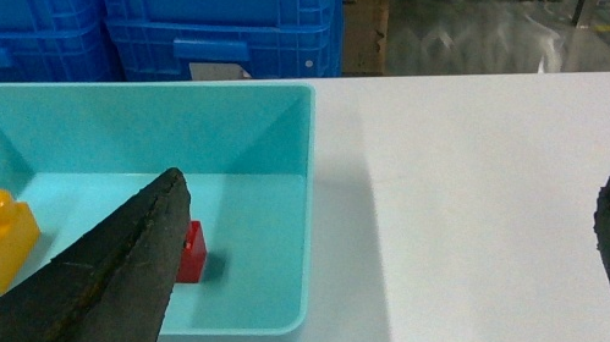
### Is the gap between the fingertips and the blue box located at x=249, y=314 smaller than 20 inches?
yes

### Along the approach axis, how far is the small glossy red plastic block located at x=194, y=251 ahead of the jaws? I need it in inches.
7.1 inches

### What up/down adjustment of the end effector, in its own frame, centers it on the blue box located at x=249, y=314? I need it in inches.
9.0 inches down

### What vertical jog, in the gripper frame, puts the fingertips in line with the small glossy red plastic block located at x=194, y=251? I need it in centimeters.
19.7 centimeters down

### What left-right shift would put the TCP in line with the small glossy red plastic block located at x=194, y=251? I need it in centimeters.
10.1 centimeters left

